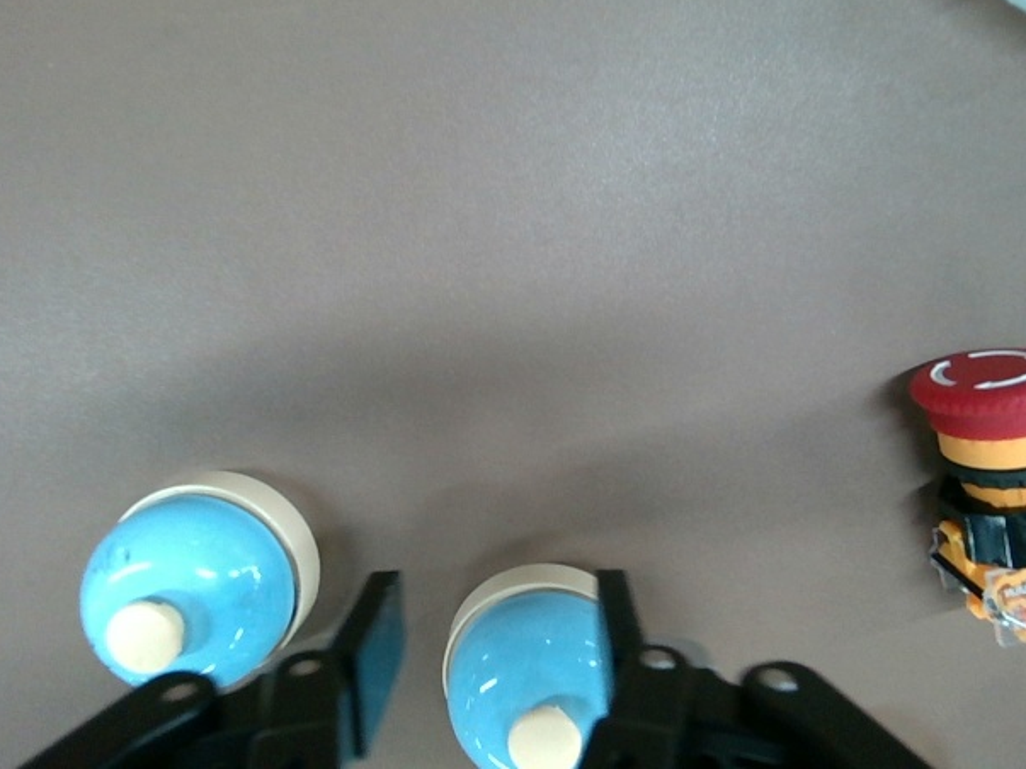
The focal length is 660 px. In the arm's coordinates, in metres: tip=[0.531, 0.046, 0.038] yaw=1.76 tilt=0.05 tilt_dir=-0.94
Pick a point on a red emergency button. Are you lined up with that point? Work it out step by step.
Red emergency button: at (987, 393)
Going straight down, the gripper lands at: (511, 533)
Offset right in the picture ≈ 0.125 m
Offset up in the picture ≈ 0.049 m
Picture right, in the arm's axes = (cos(yaw), sin(yaw)) = (cos(1.76), sin(1.76)) = (-0.188, 0.982)
Picture up, in the arm's axes = (-sin(yaw), cos(yaw)) = (-0.982, -0.188)
Move = offset right × picture right + offset up × picture up = 0.125 × (-0.188, 0.982) + 0.049 × (-0.982, -0.188) = (-0.072, 0.114) m
Target = tip + move = (0.531, 0.046) + (-0.072, 0.114) = (0.459, 0.160) m
Length of the move = √((-0.072)² + 0.114²) = 0.135 m
Lined up (within 0.02 m)? 0.135 ≥ 0.02, so no
